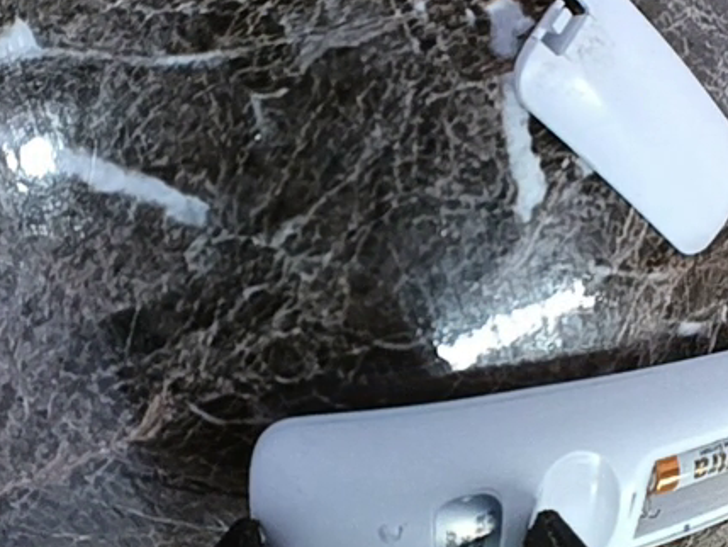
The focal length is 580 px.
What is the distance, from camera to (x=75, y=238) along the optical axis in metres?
0.085

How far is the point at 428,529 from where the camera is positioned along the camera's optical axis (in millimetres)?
90

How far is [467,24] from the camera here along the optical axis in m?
0.086

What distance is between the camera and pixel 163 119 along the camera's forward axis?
0.082 metres

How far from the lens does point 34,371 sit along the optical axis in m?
0.090

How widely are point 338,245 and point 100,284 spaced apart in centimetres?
3.9

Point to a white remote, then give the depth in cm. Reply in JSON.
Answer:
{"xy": [533, 478], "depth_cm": 9.3}

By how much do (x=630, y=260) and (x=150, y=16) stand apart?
96 mm

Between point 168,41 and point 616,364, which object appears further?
point 616,364

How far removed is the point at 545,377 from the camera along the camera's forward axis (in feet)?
0.362

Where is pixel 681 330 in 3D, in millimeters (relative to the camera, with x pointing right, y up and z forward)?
(69, -13, 114)

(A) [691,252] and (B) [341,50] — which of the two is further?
(A) [691,252]

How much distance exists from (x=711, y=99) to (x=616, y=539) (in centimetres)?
9.0

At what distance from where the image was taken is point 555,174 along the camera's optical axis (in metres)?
0.097

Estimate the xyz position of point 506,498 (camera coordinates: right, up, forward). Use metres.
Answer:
(0.024, -0.038, 0.092)

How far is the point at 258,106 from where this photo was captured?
8.4 centimetres

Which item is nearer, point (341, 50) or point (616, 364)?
point (341, 50)

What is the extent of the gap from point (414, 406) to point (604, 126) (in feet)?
0.189
